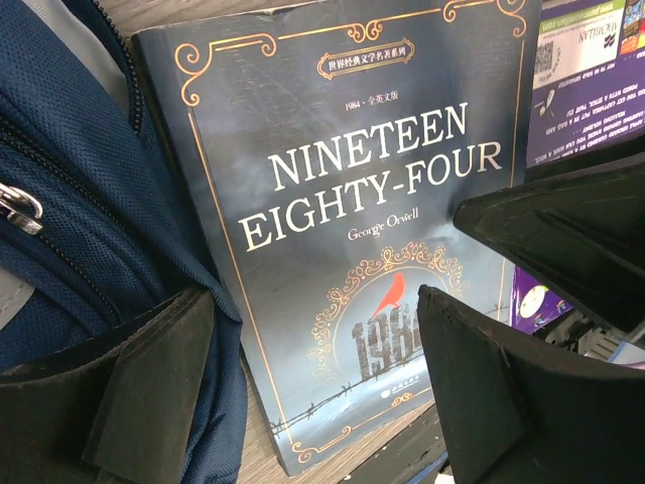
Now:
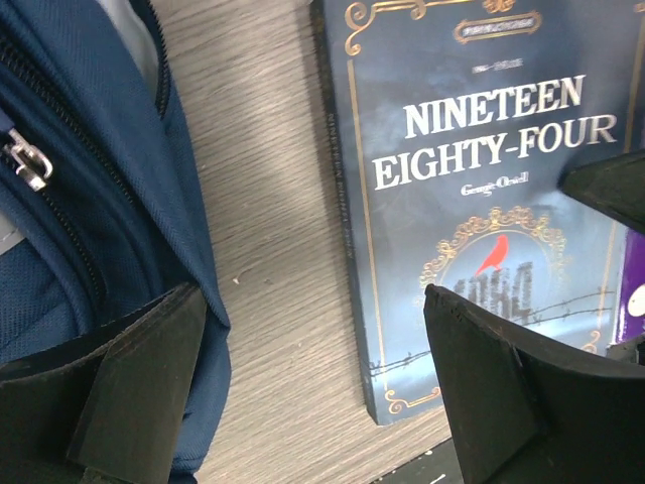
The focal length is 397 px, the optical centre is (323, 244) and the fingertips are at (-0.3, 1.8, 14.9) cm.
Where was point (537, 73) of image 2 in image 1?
[416, 104]
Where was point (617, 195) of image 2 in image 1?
[505, 232]
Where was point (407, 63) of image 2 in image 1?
[264, 108]
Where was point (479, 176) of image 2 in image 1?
[365, 219]
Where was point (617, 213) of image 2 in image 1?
[507, 251]
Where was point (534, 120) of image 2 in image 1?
[419, 154]
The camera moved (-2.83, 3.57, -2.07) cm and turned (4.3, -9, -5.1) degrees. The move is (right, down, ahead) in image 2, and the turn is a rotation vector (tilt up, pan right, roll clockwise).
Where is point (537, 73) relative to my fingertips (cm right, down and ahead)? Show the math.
Match in image 1: (416, 104)
Lens distortion: small
With the camera's turn undone = (416, 104) rotated by (-4.3, 9, 5.1) degrees = (493, 142)
Parallax in y = 142 − 73 = 69 px
Pixels from centre = 142 − 244 = -102 px
Depth = (focal length × move down − pixels from centre × move ahead) / parallax = (397 × 3.57 − (-102) × (-2.07)) / 69 = (1417.29 − 211.14) / 69 = 1206.15 / 69 = 17.5 cm
Right of the camera ≈ 9.6 cm
Down from the camera ≈ -7.6 cm
From the fingertips = (right, down, depth) − fingertips = (9.6, -7.6, 17.5) − (-0.3, 1.8, 14.9) = (9.9, -9.4, 2.6) cm
Is that point where the fingertips would close? no
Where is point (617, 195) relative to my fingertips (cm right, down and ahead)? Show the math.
Match in image 1: (505, 232)
Lens distortion: small
With the camera's turn undone = (505, 232) rotated by (-4.3, 9, 5.1) degrees = (587, 283)
Parallax in y = 283 − 195 = 88 px
Pixels from centre = 283 − 244 = 39 px
Depth = (focal length × move down − pixels from centre × move ahead) / parallax = (397 × 3.57 − 39 × (-2.07)) / 88 = (1417.29 − (-80.73)) / 88 = 1498.02 / 88 = 17.0 cm
Right of the camera ≈ 12.8 cm
Down from the camera ≈ -2.1 cm
From the fingertips = (right, down, depth) − fingertips = (12.8, -2.1, 17.0) − (-0.3, 1.8, 14.9) = (13.1, -3.9, 2.1) cm
Is that point where the fingertips would close? no
